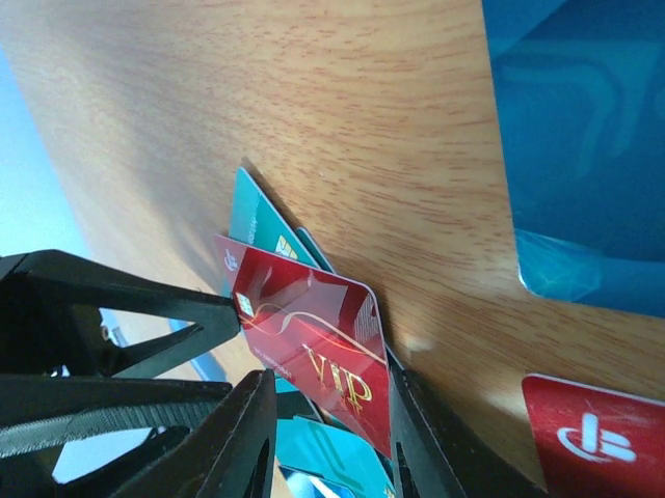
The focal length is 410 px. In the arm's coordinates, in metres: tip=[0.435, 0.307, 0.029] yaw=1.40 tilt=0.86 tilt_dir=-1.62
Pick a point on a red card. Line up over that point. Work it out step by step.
Red card: pixel (599, 436)
Where the gripper would land: (368, 365)
Gap right in the picture ≈ 0.047 m
Gap up in the picture ≈ 0.022 m, ignoring height (the point only appears below the landing spot because of the viewpoint)
Picture right, in the arm's axes = (cos(yaw), sin(yaw)) = (cos(1.40), sin(1.40)) = (0.170, 0.985)
Picture up, in the arm's axes = (-sin(yaw), cos(yaw)) = (-0.985, 0.170)
Move = gap right × picture right + gap up × picture up = 0.047 × (0.170, 0.985) + 0.022 × (-0.985, 0.170) = (-0.014, 0.050) m
Target = tip + move = (0.435, 0.307) + (-0.014, 0.050) = (0.421, 0.357) m
Length of the move = √((-0.014)² + 0.050²) = 0.052 m
Lined up before the move (within 0.02 m)? 0.052 ≥ 0.02, so no
